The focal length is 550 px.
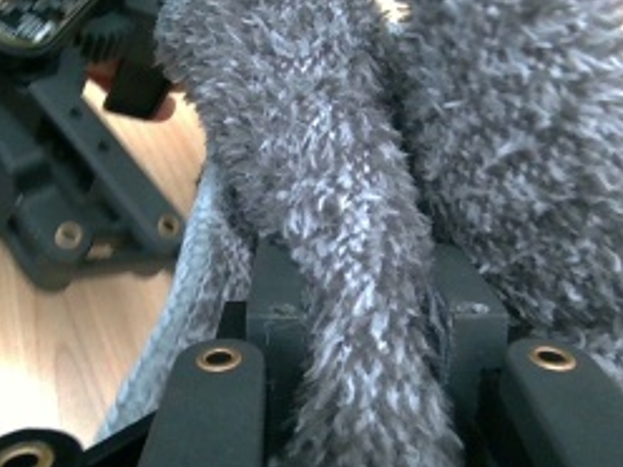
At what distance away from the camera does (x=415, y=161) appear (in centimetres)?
9.7

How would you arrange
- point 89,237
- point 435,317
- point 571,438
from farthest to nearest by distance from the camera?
1. point 89,237
2. point 435,317
3. point 571,438

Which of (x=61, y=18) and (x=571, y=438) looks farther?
(x=61, y=18)

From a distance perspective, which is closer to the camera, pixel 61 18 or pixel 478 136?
pixel 478 136

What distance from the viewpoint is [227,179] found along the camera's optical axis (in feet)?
0.33

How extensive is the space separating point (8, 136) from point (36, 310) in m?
0.13

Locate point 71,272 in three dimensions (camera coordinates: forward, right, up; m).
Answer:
(0.117, -0.052, -0.008)

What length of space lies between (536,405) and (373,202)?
3.9 cm

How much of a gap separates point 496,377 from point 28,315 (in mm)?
206

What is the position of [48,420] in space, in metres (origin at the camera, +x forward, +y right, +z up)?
(0.202, -0.098, -0.070)

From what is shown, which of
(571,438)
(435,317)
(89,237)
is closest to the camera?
(571,438)

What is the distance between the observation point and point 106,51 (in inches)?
6.09

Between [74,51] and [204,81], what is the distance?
0.06 m

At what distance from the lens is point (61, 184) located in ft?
0.40

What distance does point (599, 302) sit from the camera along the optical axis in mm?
83

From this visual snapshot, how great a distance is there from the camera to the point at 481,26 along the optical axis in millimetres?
87

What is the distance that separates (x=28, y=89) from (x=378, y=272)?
0.10 meters

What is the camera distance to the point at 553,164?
0.08 metres

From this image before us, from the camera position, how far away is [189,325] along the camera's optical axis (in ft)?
0.31

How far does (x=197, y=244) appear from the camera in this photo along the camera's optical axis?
98mm

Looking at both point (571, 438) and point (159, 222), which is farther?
point (159, 222)

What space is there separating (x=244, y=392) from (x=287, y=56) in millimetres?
61

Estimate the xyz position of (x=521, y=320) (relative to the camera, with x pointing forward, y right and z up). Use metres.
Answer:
(0.090, 0.035, -0.014)
